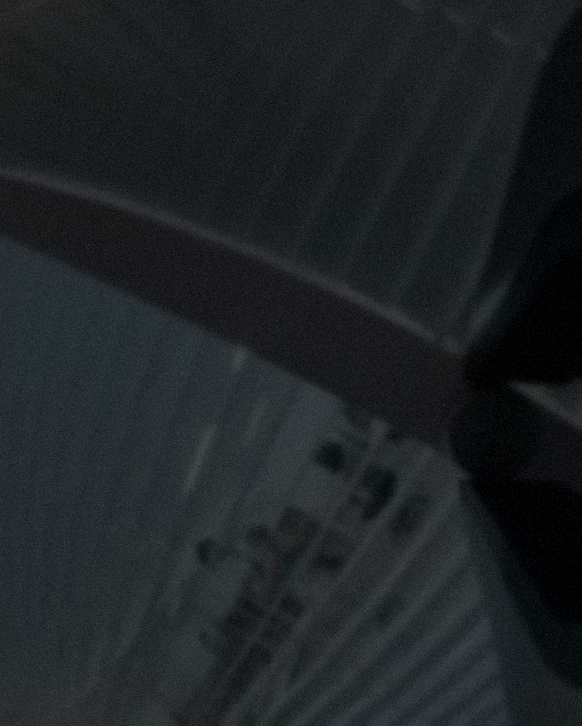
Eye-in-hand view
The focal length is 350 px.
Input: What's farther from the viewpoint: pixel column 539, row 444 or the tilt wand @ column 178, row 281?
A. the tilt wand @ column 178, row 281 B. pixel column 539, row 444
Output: A.
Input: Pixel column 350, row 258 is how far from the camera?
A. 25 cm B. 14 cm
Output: B.
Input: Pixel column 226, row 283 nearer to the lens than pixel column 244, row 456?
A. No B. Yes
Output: B.
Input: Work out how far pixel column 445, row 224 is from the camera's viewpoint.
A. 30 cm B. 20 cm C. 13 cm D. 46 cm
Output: C.
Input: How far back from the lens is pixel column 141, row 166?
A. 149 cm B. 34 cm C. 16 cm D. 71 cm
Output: C.
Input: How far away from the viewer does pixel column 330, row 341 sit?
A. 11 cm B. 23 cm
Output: A.
